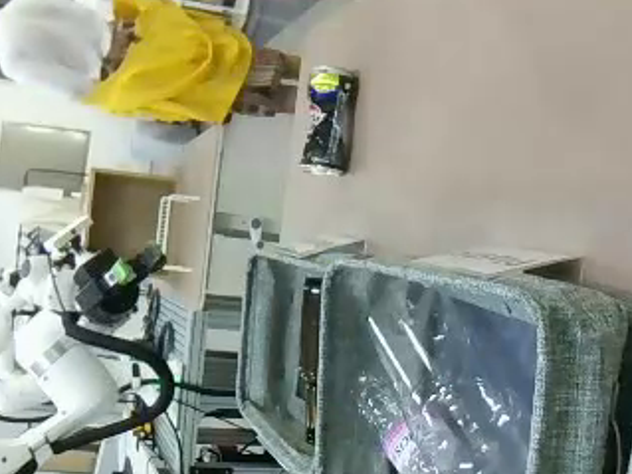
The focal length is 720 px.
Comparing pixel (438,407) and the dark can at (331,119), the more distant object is the dark can at (331,119).
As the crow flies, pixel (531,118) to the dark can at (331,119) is 37cm.
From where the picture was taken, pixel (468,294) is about 44cm away.
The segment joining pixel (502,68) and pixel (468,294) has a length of 25cm.
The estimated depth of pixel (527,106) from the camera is 56cm.
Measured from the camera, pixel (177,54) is 246cm away.
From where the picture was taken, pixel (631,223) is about 44cm away.
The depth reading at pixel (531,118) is 55cm.
